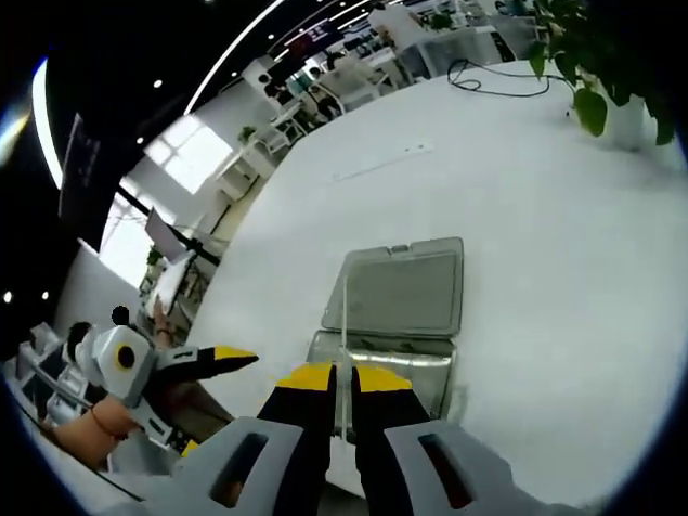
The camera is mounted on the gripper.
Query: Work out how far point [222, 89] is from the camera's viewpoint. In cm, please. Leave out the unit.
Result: 413.1
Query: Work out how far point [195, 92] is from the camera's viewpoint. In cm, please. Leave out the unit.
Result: 340.1
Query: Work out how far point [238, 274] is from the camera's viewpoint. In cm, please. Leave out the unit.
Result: 59.7
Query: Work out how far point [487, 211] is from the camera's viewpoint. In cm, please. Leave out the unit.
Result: 26.3
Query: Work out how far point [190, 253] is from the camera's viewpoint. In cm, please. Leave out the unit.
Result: 70.9
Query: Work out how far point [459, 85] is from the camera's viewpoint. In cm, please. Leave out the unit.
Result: 50.4
